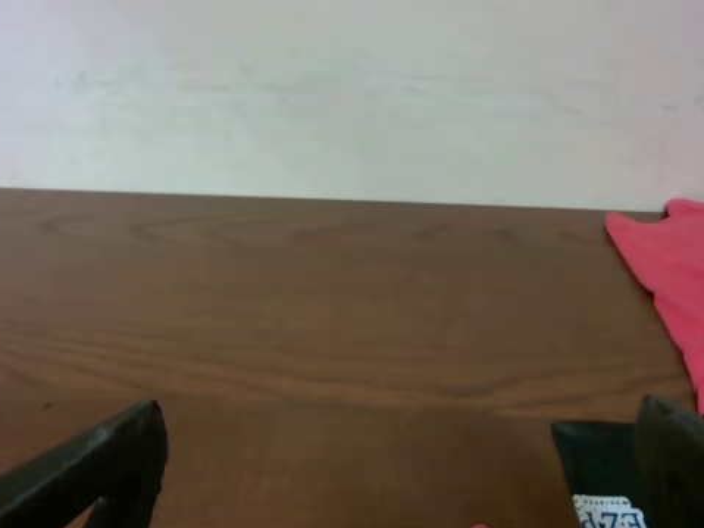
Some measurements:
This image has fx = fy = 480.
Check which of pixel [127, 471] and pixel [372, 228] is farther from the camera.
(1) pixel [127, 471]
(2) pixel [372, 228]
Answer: 2
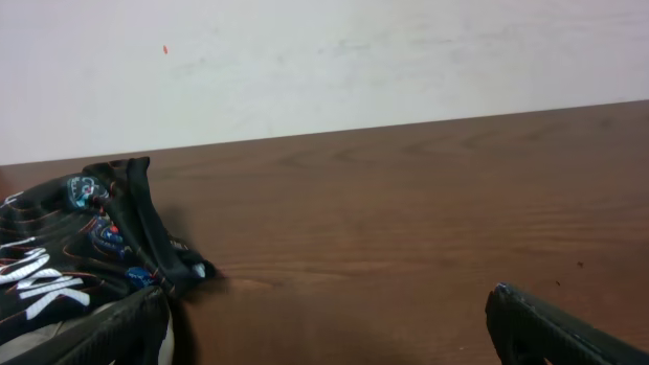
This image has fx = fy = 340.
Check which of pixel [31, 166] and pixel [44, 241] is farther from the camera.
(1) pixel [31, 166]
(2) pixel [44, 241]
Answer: 1
